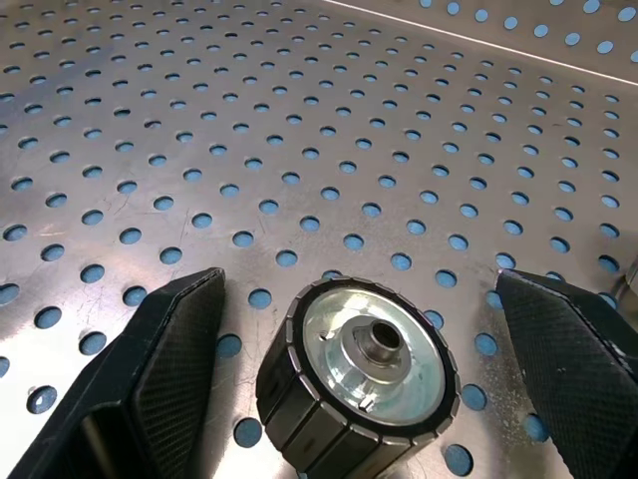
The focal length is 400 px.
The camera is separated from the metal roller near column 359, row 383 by 7 cm.
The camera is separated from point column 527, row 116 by 17 cm.
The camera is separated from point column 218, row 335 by 10 cm.
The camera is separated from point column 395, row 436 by 7 cm.
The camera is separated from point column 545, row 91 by 19 cm.
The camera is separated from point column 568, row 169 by 15 cm.
